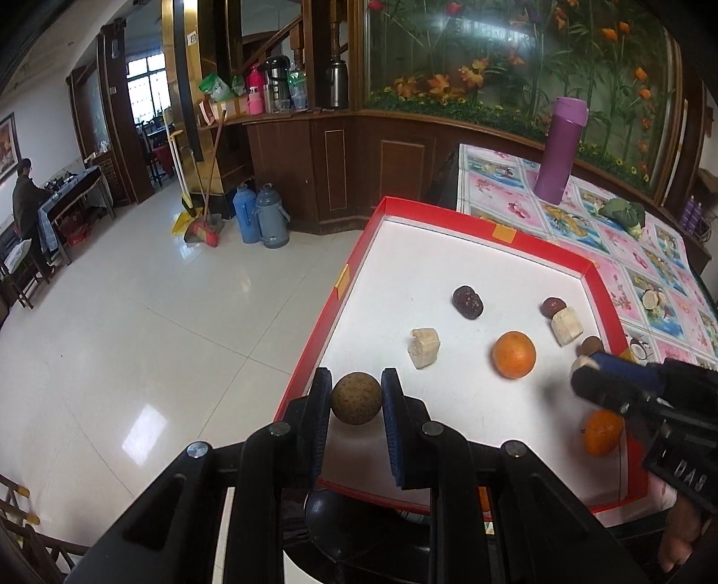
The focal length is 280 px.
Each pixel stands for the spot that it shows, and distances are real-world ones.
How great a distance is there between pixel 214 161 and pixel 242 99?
17.68 inches

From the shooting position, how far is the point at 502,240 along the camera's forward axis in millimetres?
263

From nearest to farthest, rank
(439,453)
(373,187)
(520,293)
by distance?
(439,453), (520,293), (373,187)

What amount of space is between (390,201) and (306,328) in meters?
0.977

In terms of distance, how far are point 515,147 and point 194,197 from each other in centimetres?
215.5

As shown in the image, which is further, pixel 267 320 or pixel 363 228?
pixel 363 228

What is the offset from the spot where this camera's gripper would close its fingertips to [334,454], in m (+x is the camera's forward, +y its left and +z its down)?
(0.004, 0.011, 0.047)

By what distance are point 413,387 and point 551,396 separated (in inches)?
4.22

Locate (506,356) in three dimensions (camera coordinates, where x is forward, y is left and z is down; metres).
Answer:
(0.154, -0.095, 0.033)

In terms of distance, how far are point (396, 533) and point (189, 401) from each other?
3.642ft

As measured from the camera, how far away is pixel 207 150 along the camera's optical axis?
1.469 m

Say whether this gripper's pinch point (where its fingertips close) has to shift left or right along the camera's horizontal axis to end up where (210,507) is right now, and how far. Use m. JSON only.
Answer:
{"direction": "left", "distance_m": 0.039}

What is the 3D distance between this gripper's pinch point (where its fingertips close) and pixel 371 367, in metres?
0.043

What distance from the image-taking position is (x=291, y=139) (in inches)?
48.38

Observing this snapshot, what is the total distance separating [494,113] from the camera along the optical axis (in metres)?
1.003

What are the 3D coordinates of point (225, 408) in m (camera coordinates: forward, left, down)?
(0.925, 0.504, 0.400)

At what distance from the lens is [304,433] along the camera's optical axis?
3.12 inches

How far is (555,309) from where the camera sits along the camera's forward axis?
194 millimetres

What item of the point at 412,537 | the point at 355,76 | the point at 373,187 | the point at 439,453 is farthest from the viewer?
the point at 373,187

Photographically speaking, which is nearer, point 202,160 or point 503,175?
point 503,175

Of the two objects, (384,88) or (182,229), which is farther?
(182,229)

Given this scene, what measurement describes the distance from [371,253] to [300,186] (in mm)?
1372

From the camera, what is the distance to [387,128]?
46.46 inches

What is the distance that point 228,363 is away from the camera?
1.064 meters

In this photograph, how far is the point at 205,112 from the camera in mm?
1230

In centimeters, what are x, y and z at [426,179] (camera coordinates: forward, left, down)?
(131.3, -36.9, -65.4)

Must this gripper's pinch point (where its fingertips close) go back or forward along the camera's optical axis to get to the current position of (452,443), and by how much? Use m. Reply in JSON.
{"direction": "back", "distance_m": 0.059}
